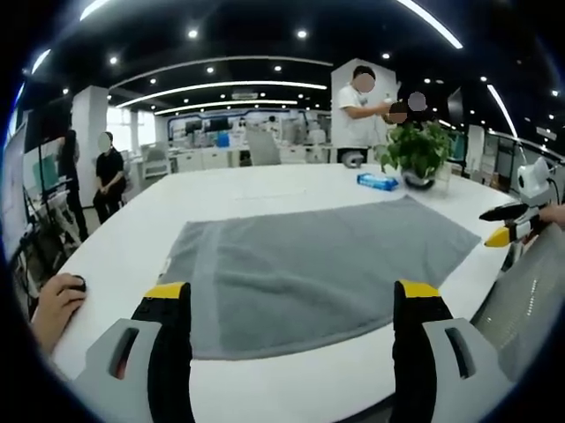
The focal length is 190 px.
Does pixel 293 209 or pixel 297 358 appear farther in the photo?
pixel 293 209

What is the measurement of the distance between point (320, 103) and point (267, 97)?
1814 mm

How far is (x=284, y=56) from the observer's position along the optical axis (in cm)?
309.2

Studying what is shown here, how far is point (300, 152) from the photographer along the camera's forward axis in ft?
9.236

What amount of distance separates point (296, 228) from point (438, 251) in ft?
1.020

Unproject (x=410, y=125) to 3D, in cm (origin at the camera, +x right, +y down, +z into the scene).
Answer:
(55.5, -36.3, 66.8)

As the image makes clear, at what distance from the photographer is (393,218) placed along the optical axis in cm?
43.6

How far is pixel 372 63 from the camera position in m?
3.058

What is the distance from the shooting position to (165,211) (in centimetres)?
45.8

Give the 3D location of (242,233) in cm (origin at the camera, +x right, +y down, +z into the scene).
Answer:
(-9.5, 5.8, 36.6)

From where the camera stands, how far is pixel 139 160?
6.593 ft

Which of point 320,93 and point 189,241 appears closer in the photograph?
point 189,241

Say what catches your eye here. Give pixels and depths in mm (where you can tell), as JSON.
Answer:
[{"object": "mouse", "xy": [79, 284]}, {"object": "white table", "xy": [265, 181], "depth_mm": 765}, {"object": "grey towel", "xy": [309, 269], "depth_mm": 269}]

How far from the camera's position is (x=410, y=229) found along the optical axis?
37.4 cm

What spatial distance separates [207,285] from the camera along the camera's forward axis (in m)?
0.226

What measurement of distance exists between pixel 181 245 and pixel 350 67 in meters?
4.286

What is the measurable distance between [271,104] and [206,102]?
2228 millimetres

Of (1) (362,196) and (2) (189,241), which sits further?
(1) (362,196)
